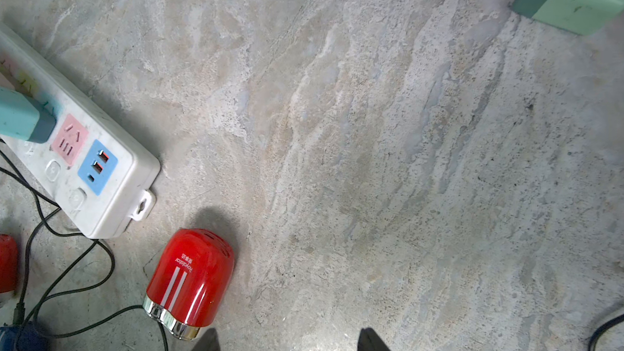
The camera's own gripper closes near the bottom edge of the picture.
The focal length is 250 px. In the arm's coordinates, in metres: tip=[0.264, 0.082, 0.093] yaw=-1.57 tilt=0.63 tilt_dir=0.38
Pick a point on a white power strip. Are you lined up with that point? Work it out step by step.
White power strip: pixel (95, 169)
Where the gripper would land, going straight down: (319, 290)
Offset right in the image ≈ -0.182 m
Offset up in the image ≈ 0.087 m
Image right, in the arm's axes = (cos(yaw), sin(yaw)) = (cos(-1.57), sin(-1.57)) = (0.001, -1.000)
Image up, in the arm's axes = (-sin(yaw), cos(yaw)) = (1.000, 0.001)
Move = offset right × image right + offset up × image up = -0.182 × (0.001, -1.000) + 0.087 × (1.000, 0.001) = (0.087, 0.182) m
New position = tip + move = (0.264, 0.082) + (0.087, 0.182) = (0.351, 0.264) m
Distance to move = √(0.087² + 0.182²) = 0.202 m
Lined up (within 0.02 m)? 0.202 ≥ 0.02, so no
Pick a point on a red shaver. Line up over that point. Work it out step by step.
Red shaver: pixel (194, 269)
Where the gripper would land, going straight down: (319, 290)
Offset right in the image ≈ -0.082 m
Offset up in the image ≈ 0.015 m
Image right, in the arm's axes = (cos(yaw), sin(yaw)) = (cos(-1.57), sin(-1.57)) = (0.001, -1.000)
Image up, in the arm's axes = (-sin(yaw), cos(yaw)) = (1.000, 0.001)
Move = offset right × image right + offset up × image up = -0.082 × (0.001, -1.000) + 0.015 × (1.000, 0.001) = (0.015, 0.082) m
New position = tip + move = (0.264, 0.082) + (0.015, 0.082) = (0.279, 0.164) m
Distance to move = √(0.015² + 0.082²) = 0.083 m
Lined up before moving (within 0.02 m)? 0.083 ≥ 0.02, so no
